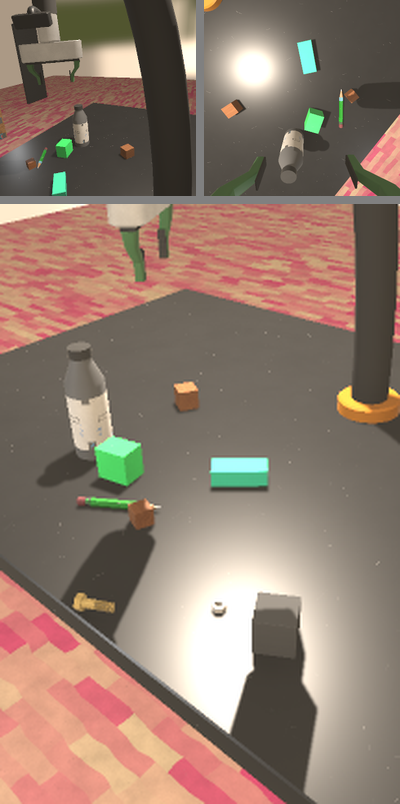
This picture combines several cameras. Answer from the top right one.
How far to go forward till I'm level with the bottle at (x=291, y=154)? 144 millimeters.
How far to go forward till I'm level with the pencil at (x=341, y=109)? 246 millimeters.
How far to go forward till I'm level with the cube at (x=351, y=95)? 232 millimeters.
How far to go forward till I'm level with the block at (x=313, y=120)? 215 millimeters.
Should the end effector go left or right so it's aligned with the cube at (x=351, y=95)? Right.
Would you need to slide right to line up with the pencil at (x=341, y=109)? Yes.
